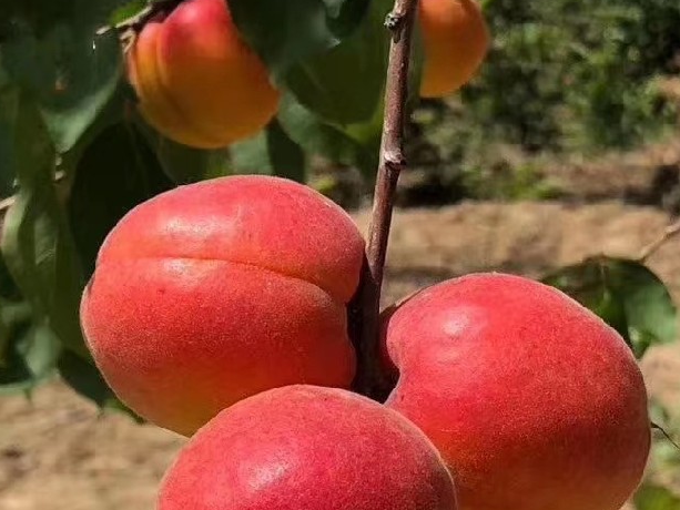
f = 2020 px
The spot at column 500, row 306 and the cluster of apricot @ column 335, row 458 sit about 2 inches from each other.
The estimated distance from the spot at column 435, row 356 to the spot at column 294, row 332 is 1 inch.
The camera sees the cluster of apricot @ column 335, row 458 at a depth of 13 inches.
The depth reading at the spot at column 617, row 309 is 27 inches.
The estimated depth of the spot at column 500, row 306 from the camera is 14 inches.
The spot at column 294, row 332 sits 14 inches from the camera.
